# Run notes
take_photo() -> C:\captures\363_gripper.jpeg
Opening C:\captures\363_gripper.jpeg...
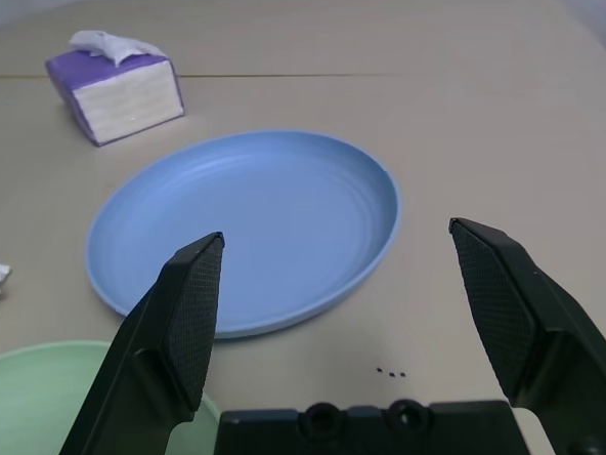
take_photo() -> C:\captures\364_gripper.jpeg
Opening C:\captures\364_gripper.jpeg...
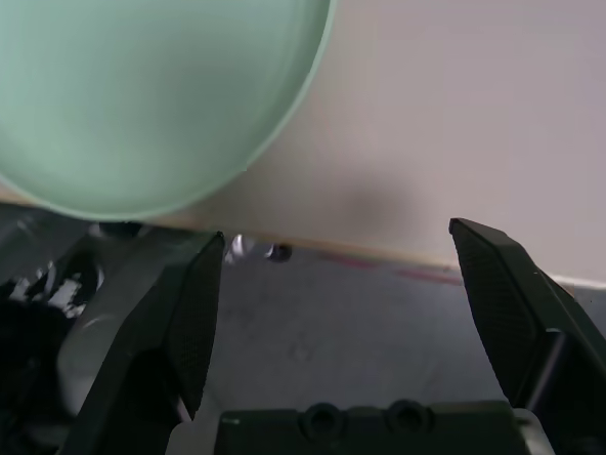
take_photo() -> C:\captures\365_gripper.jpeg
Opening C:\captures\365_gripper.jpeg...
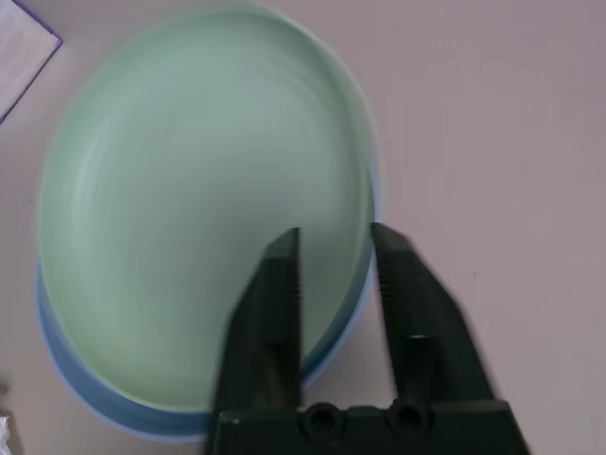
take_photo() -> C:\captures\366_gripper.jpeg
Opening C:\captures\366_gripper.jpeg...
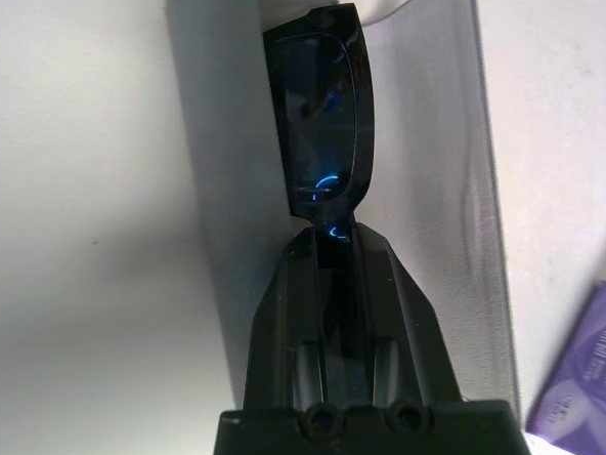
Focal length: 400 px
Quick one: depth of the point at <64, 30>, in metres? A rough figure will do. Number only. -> 0.11
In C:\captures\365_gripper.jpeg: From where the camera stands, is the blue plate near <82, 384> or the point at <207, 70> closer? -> blue plate near <82, 384>
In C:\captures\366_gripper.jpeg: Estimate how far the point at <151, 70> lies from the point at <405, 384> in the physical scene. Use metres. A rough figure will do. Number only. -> 0.11
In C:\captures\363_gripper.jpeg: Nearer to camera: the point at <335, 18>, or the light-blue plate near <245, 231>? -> light-blue plate near <245, 231>
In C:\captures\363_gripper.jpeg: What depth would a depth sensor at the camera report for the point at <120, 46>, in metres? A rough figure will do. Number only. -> 0.37
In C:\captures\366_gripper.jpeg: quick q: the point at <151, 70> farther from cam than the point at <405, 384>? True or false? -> True.
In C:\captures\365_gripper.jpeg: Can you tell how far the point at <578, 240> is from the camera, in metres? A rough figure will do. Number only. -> 0.17
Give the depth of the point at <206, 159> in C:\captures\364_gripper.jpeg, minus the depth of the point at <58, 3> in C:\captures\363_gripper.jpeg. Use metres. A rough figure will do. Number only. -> -0.74
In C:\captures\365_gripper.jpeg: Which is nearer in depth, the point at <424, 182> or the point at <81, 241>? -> point at <424, 182>
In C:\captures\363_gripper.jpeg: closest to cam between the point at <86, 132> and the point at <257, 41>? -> point at <86, 132>
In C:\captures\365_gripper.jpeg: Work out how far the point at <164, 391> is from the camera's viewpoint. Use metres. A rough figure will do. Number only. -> 0.19
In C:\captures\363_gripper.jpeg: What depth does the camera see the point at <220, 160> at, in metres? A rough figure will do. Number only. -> 0.33
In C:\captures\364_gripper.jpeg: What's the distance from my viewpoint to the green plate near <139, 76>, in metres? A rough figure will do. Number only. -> 0.21
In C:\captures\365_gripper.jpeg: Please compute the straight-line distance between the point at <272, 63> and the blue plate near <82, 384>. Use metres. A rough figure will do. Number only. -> 0.19
